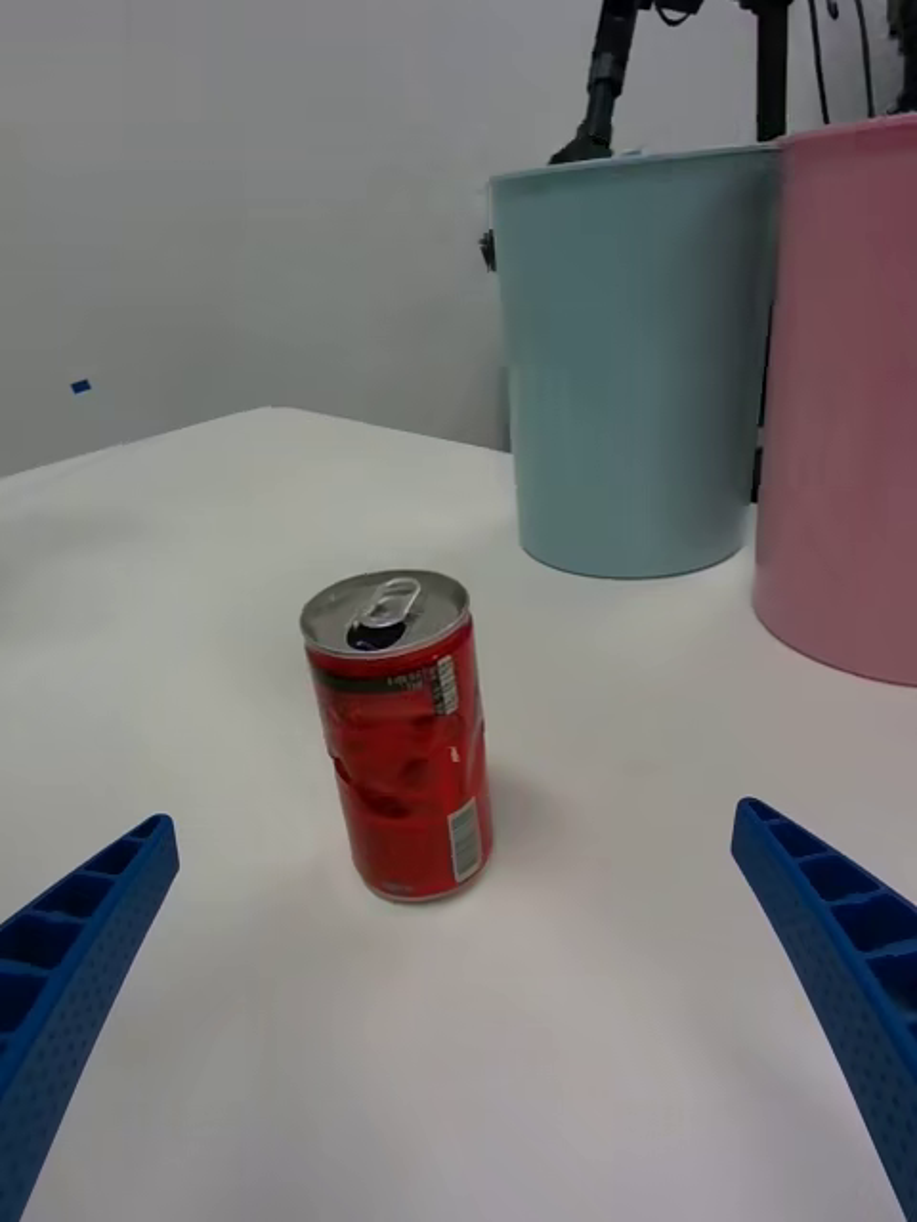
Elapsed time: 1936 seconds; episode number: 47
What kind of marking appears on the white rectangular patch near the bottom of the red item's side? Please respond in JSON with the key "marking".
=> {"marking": "barcode"}
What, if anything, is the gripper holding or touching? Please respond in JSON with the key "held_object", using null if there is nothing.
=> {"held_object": null}
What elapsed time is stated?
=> 1936 seconds
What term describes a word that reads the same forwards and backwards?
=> Such a word is called a palindrome.
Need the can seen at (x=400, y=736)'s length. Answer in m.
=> 0.112
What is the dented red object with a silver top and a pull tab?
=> It is an opened beverage can.
